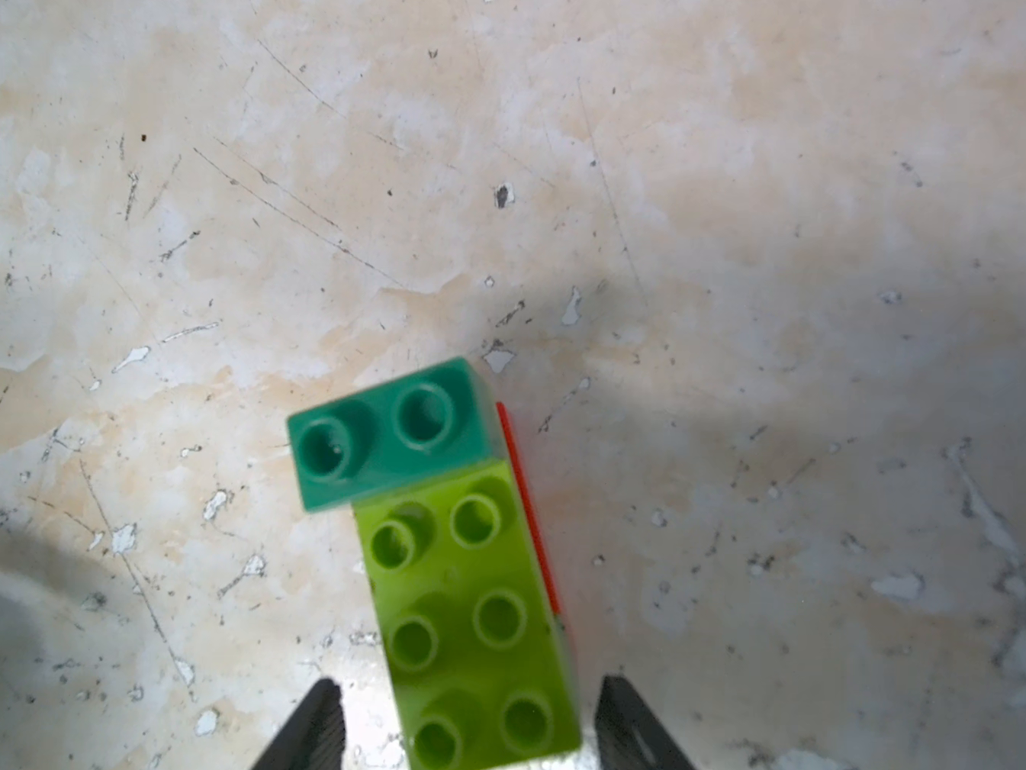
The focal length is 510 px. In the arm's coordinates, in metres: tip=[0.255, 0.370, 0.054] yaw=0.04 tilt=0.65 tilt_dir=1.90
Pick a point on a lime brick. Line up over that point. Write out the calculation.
Lime brick: at (472, 626)
Where the gripper would land: (457, 706)
Gap right in the image ≈ 0.005 m
Gap up in the image ≈ 0.015 m
Image right, in the arm's axes = (cos(yaw), sin(yaw)) = (cos(0.04), sin(0.04)) = (0.999, 0.040)
Image up, in the arm's axes = (-sin(yaw), cos(yaw)) = (-0.040, 0.999)
Move = gap right × image right + gap up × image up = 0.005 × (0.999, 0.040) + 0.015 × (-0.040, 0.999) = (0.004, 0.015) m
Goal = tip + move = (0.255, 0.370) + (0.004, 0.015) = (0.259, 0.385) m
Distance to move = √(0.004² + 0.015²) = 0.016 m
Lined up before moving (within 0.02 m)? 0.016 < 0.02, so yes
